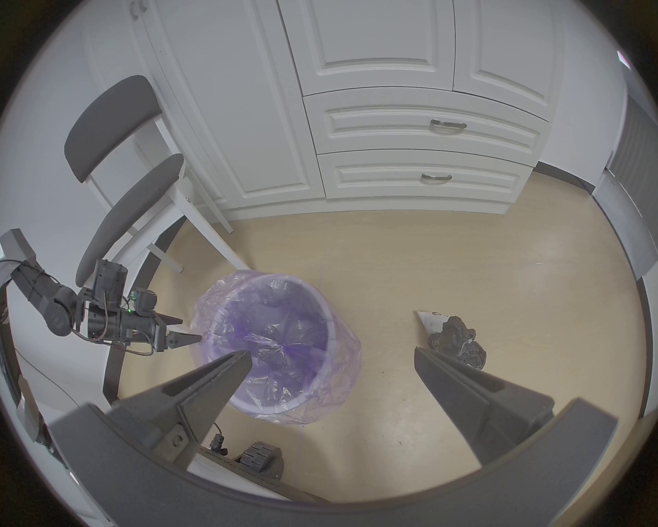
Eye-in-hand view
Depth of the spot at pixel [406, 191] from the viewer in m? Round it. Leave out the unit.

0.59

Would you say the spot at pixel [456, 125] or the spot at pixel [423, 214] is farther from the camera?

spot at pixel [423, 214]

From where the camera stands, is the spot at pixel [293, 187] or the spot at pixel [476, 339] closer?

spot at pixel [476, 339]

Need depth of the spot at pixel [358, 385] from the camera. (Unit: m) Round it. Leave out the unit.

0.39

